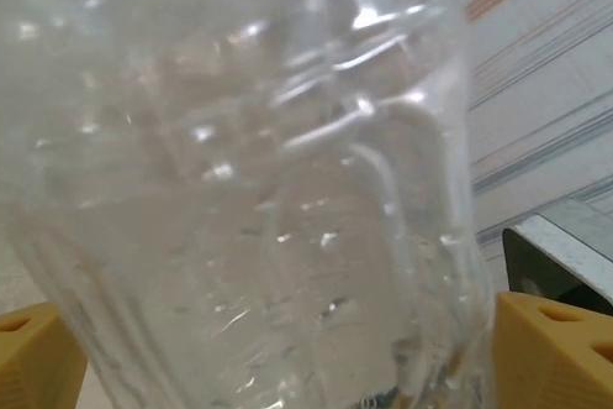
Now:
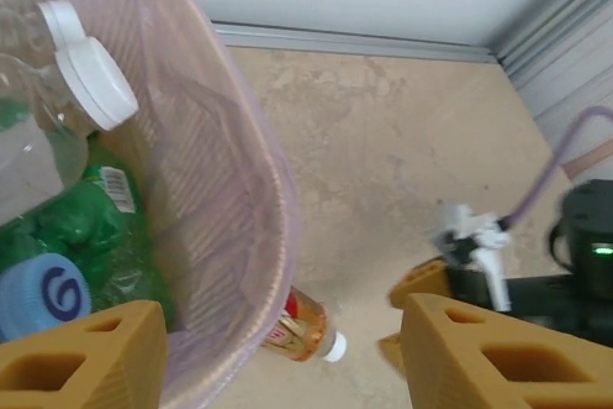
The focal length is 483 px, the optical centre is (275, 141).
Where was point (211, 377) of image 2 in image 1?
out of view
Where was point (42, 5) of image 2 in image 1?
out of view
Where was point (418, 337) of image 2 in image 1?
on the gripper
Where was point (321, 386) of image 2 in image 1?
out of view
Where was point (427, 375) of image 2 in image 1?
on the gripper
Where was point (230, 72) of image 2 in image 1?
out of view
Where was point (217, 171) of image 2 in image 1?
out of view
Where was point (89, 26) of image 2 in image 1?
out of view
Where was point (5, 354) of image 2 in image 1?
on the gripper
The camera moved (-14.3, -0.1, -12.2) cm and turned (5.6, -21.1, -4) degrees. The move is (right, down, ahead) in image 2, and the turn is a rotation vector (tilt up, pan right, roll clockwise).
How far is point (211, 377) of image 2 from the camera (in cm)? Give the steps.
Same point in image 1: out of view, so can't triangulate
Depth by eye ≈ 15.4 cm
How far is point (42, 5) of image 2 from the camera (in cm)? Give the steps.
Same point in image 1: out of view, so can't triangulate
Depth by eye ≈ 26.1 cm
